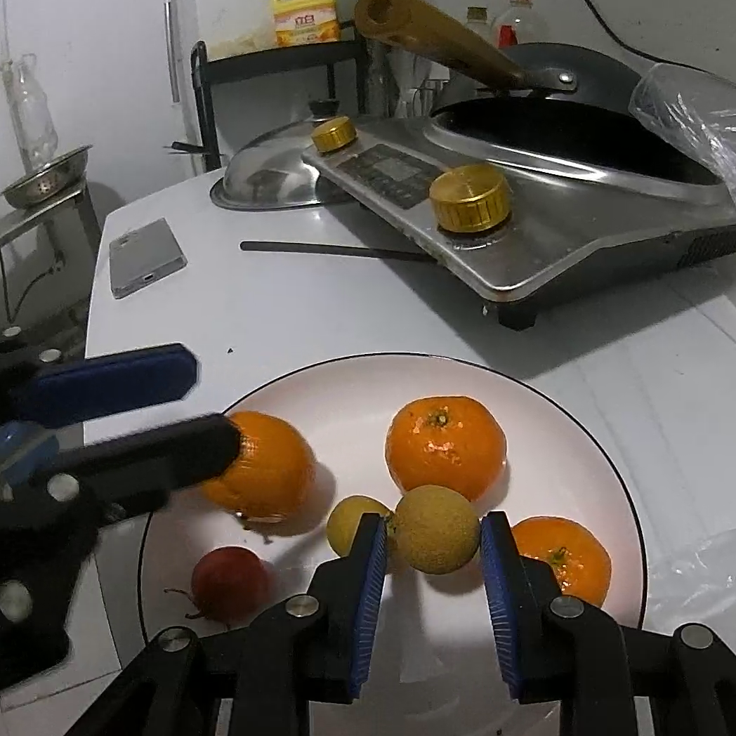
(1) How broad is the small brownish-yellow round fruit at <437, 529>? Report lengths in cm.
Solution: 2.3cm.
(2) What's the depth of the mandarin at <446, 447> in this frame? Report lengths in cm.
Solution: 14.3cm.
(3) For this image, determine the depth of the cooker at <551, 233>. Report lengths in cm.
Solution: 18.7cm.
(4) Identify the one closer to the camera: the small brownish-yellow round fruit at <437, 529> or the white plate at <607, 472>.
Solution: The small brownish-yellow round fruit.
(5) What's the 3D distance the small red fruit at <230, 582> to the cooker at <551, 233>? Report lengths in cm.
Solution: 19.7cm.
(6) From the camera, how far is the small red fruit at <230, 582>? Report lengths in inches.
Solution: 4.8in.
